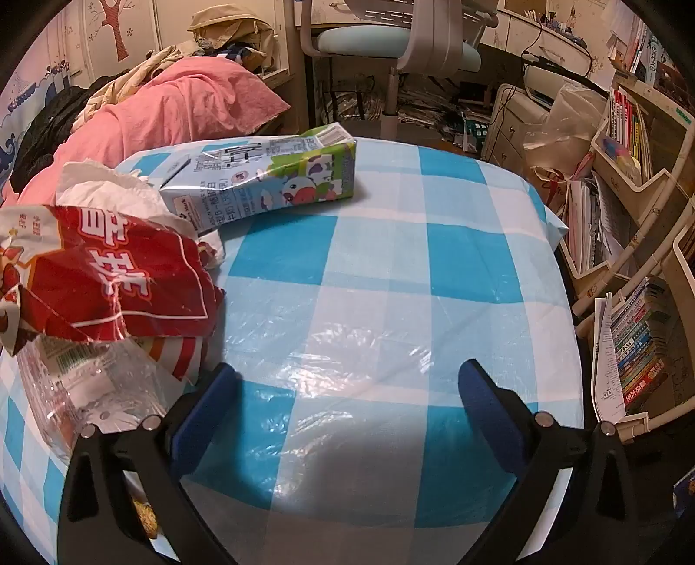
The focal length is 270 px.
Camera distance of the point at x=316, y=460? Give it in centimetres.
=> 9.0 centimetres
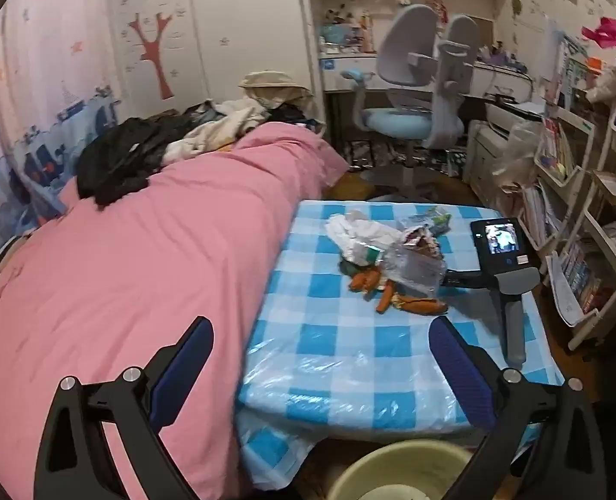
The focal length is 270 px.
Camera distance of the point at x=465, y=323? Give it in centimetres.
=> 35.9 centimetres
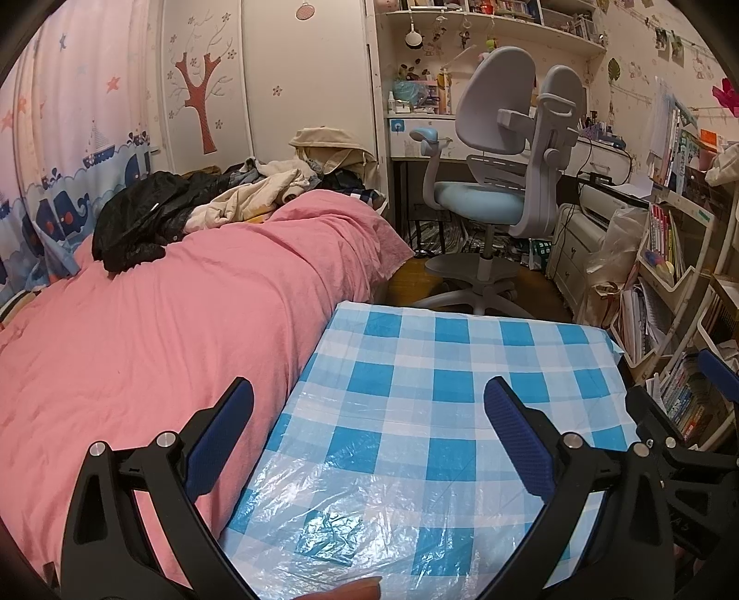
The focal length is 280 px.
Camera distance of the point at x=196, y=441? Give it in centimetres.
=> 6.5 centimetres
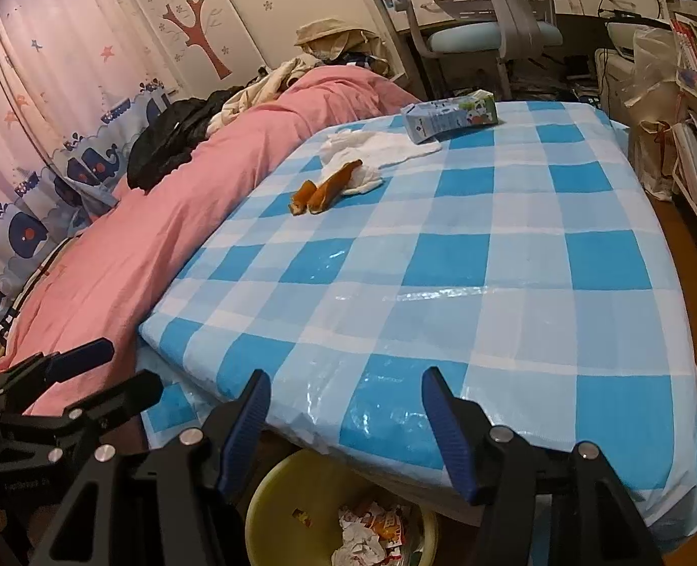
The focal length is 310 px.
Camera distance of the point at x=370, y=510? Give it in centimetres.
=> 39.1 centimetres
